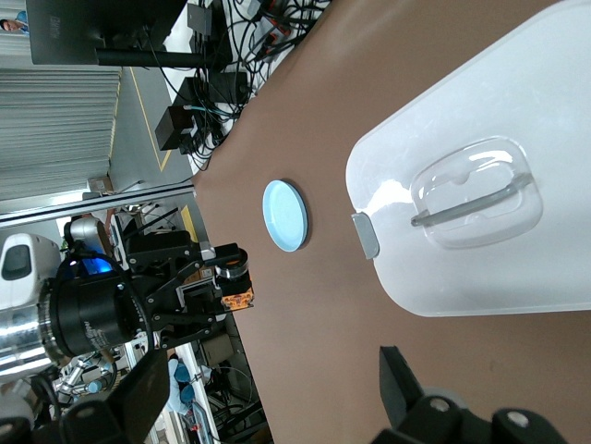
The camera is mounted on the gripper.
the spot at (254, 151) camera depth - 998mm
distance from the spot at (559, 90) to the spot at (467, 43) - 232mm
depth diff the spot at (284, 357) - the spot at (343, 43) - 485mm
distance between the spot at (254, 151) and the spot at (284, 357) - 642mm
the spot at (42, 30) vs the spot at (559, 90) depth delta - 543mm
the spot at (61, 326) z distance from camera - 322mm
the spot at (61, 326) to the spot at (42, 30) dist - 828mm
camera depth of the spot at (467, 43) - 469mm
